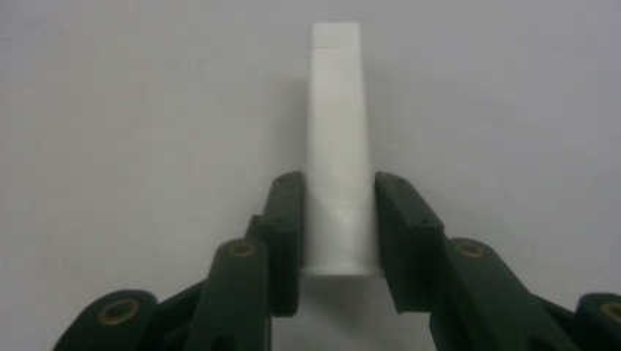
**Need depth of the point at (175, 106) from the camera. Measure in metres. No need to be exact.**
0.14 m

**Depth of the point at (51, 316) from the viewer in metres? No need to be exact.**
0.11 m

**Is the point at (393, 231) nearer the camera than the point at (82, 167), or is it the reverse?**
the point at (393, 231)

**The point at (51, 316) is how far from the point at (456, 125) in metres? No need to be exact.**
0.17 m

**The point at (104, 127) closer than 0.3 m to the lens?**
yes

**Distance between the point at (542, 189) and the point at (393, 231) please
Measure in metres. No need to be exact.**
0.09 m

